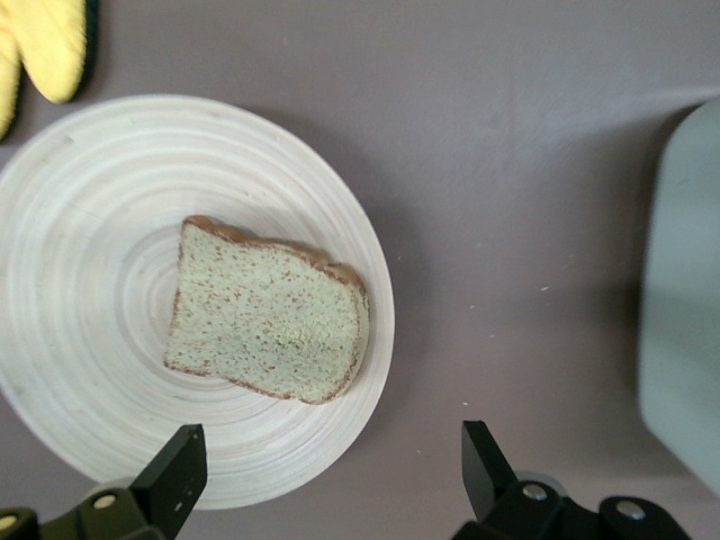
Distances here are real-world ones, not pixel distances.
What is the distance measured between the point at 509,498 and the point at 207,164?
272 mm

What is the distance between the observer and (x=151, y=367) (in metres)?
0.35

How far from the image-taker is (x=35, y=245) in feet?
1.02

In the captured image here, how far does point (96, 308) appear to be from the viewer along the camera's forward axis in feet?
1.10

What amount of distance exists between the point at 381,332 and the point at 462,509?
18.7cm

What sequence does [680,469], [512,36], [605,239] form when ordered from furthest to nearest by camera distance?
[680,469]
[605,239]
[512,36]

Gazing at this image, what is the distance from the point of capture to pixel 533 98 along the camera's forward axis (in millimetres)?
299

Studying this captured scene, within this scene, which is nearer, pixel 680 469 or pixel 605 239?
pixel 605 239

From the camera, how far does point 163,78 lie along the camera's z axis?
1.033 feet

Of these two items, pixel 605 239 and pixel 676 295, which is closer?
pixel 676 295

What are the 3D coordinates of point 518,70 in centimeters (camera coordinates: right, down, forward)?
(10.7, -13.8, 29.7)

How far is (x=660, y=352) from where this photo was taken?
11.08 inches

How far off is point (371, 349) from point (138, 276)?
189 millimetres

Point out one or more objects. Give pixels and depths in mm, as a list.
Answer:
- bread [268,321]: 308 mm
- plate [90,225]: 314 mm

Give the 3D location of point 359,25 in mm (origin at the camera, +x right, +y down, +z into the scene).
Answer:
(-2, -170, 298)

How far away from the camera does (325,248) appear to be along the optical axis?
0.988ft

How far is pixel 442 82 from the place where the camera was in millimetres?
302

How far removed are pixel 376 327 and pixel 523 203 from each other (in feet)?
0.46
